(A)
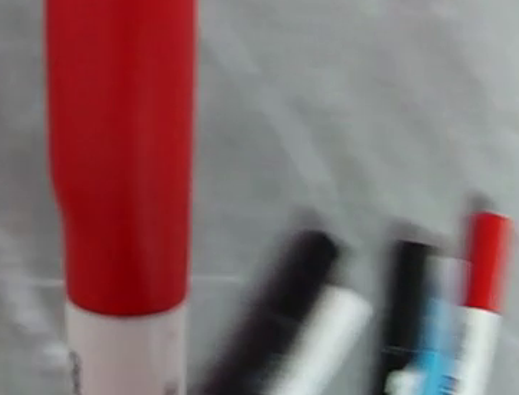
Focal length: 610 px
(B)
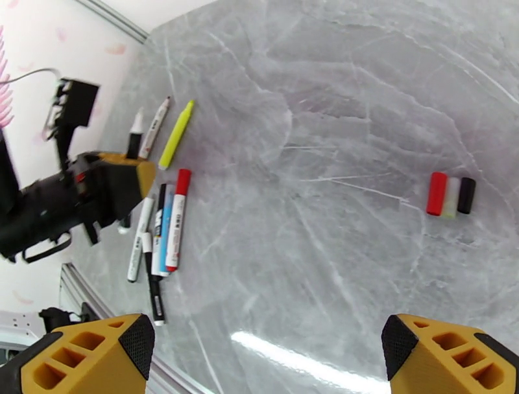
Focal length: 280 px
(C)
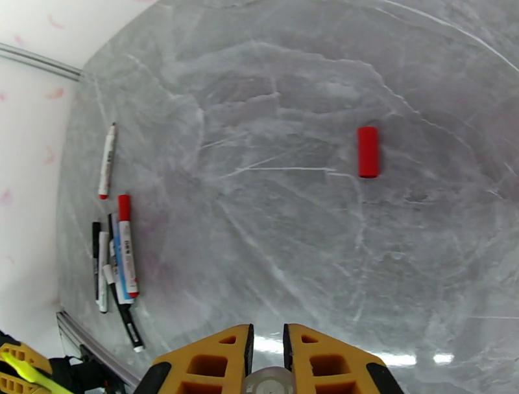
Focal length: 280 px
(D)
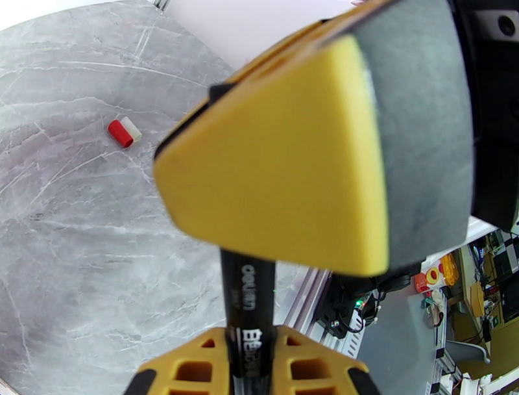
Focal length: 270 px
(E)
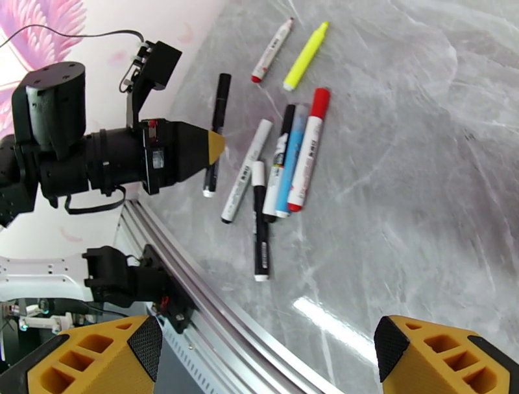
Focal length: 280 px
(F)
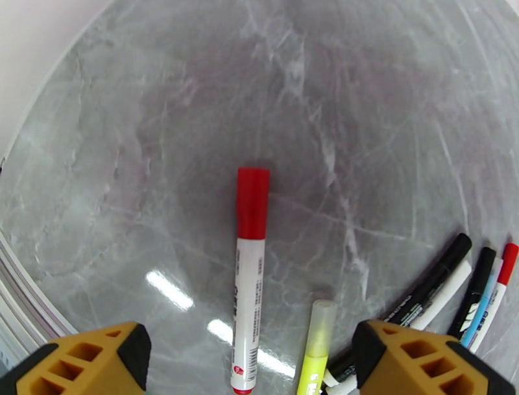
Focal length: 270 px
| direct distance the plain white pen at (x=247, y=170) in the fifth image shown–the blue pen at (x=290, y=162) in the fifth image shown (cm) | 6.8 |
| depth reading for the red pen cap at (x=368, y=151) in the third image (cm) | 19.5 |
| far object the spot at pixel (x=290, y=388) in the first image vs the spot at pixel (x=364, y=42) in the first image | spot at pixel (x=364, y=42) in the first image |
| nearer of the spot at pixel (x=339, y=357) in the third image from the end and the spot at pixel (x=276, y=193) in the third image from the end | spot at pixel (x=276, y=193) in the third image from the end |
